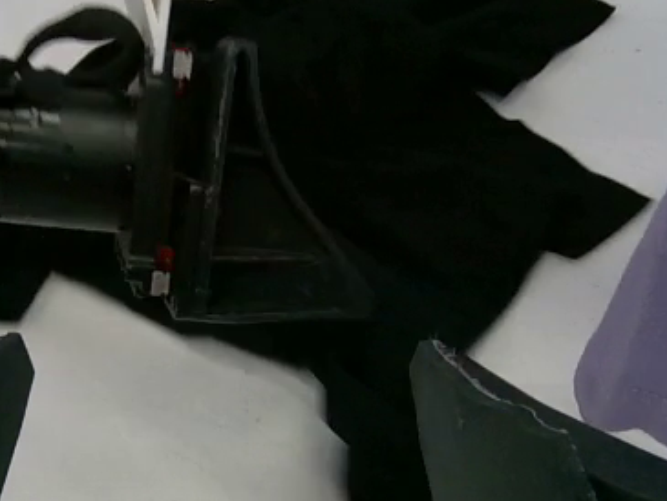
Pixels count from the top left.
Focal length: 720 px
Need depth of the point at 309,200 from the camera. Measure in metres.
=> 0.487 metres
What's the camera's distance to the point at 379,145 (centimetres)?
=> 50.9 centimetres
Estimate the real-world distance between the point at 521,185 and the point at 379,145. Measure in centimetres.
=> 10.2 centimetres
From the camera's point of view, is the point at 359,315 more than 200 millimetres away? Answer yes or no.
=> yes
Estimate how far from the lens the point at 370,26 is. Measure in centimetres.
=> 52.9 centimetres
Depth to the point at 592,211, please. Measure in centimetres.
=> 44.2 centimetres
